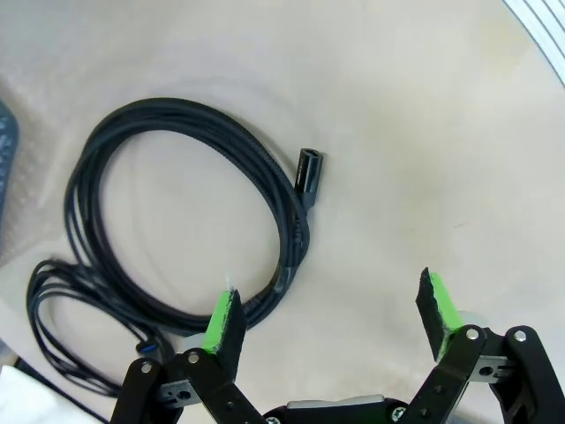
* **range to the spot at (135, 23):** 6 inches
* **the spot at (538, 140) to the spot at (275, 340) straight line:** 10 inches
* **the spot at (275, 340) distance from viewpoint:** 9 inches
* **depth to the spot at (180, 121):** 7 inches
